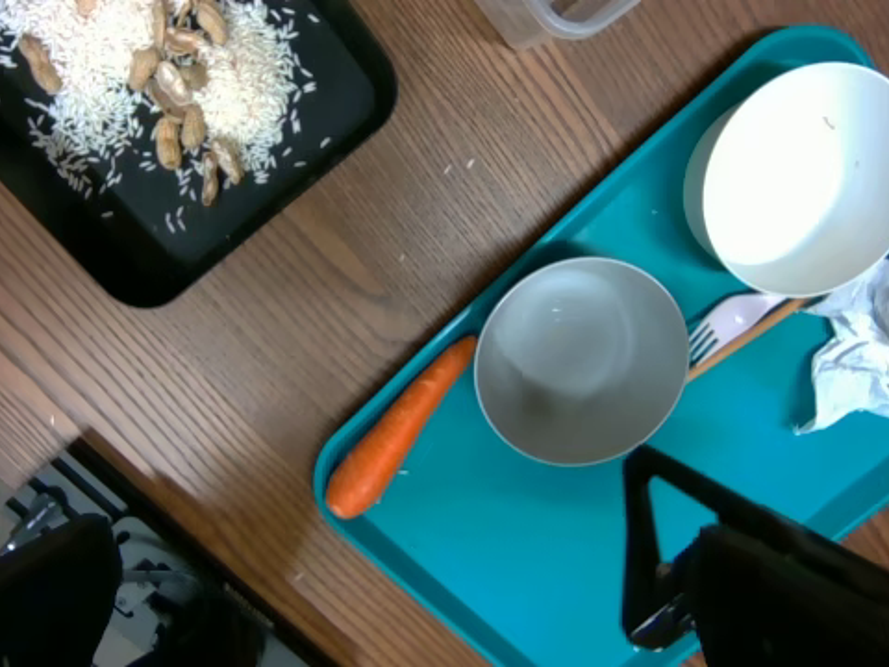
[INFO] distance, fingertips to the carrot at [363, 473]: 270 millimeters
[INFO] the black tray at [147, 260] from gripper fingertips: 298 millimeters
